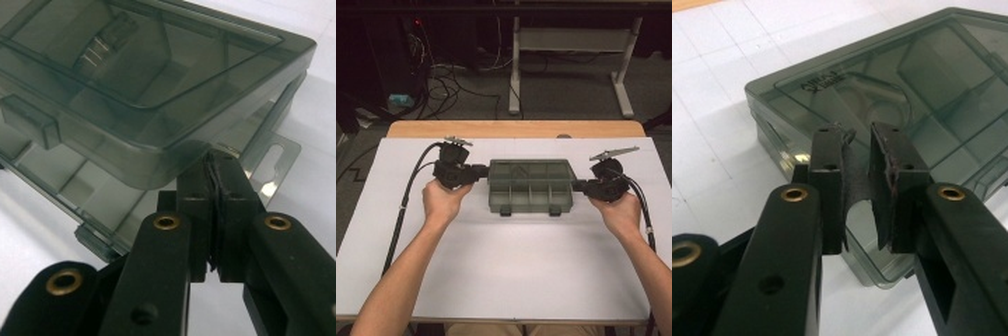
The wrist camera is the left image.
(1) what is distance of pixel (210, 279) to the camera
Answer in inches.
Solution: ~6.1 inches
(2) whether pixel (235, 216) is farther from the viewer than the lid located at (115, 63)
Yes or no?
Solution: No
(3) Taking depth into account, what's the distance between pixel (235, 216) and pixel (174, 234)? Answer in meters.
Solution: ~0.019 meters
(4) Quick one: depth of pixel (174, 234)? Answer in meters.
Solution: ~0.068 meters
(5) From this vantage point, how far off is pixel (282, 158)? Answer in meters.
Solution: ~0.139 meters
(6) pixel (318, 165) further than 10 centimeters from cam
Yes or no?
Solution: Yes
